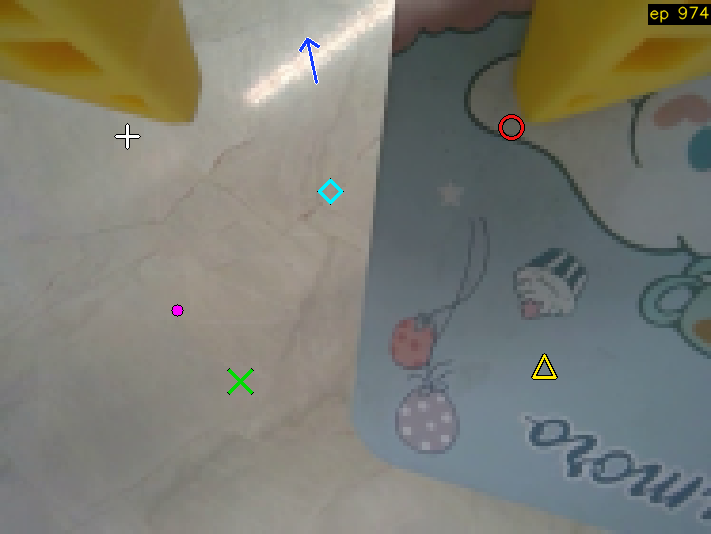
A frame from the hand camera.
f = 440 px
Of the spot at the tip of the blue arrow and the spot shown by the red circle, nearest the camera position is the spot shown by the red circle.
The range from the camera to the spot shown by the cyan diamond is 19.2 centimetres.
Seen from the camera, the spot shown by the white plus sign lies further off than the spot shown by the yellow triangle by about 13.1 centimetres.
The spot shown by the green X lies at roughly 21.7 centimetres from the camera.
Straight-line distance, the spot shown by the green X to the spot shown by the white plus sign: 14.1 centimetres.
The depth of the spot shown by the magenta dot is 22.7 centimetres.
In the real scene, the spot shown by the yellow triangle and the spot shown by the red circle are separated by 5.4 centimetres, point to point.
